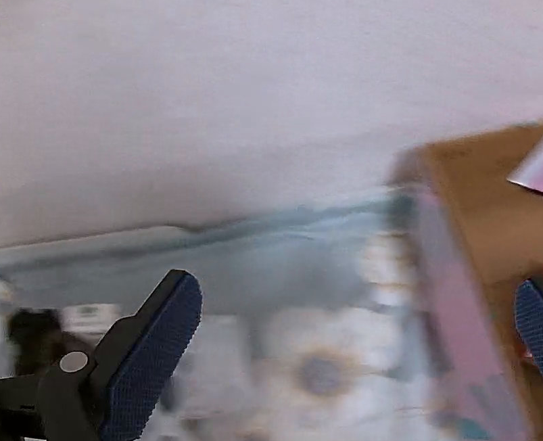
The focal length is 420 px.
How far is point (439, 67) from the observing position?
0.232 meters

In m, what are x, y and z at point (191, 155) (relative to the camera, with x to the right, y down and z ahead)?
(-0.060, -0.047, 0.304)

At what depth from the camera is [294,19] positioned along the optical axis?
207mm

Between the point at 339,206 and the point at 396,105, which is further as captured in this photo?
the point at 339,206

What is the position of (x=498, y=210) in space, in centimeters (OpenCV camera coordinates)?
(20.4, -0.6, 33.6)

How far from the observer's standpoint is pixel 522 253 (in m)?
0.319

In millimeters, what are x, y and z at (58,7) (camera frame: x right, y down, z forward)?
(-132, -117, 197)

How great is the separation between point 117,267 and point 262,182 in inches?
6.94

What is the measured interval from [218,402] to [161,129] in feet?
0.699

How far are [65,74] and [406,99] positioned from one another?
230 millimetres

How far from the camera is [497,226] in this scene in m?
0.337

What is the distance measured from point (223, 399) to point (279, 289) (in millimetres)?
106

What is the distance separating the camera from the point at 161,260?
0.386m

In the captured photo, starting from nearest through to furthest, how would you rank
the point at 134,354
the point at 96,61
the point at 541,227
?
the point at 134,354
the point at 96,61
the point at 541,227

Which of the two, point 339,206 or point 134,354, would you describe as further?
point 339,206

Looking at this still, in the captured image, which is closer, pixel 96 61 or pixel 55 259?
pixel 96 61

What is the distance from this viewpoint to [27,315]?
1.138 feet

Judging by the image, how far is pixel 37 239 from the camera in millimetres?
394

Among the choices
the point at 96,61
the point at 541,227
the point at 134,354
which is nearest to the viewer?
the point at 134,354

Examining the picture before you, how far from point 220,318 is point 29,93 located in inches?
9.26

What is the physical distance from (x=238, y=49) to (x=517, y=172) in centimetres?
25.1

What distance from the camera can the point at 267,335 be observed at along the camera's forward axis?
0.335 m

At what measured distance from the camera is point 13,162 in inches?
12.05
